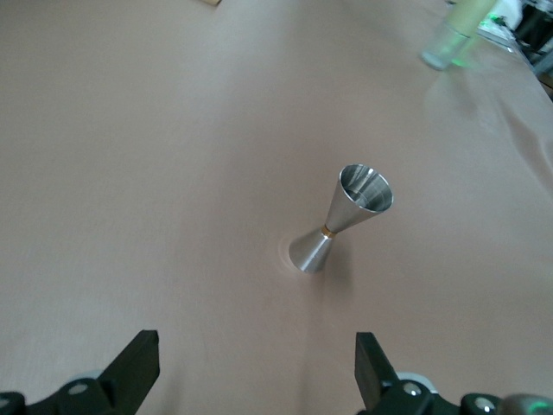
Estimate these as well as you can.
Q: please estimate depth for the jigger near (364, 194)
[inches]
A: Around 11.1 in.
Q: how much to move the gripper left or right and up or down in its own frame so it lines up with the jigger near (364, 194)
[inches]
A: 3.2 in right / 2.6 in up.
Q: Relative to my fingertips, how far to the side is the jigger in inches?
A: 3.2 in right.
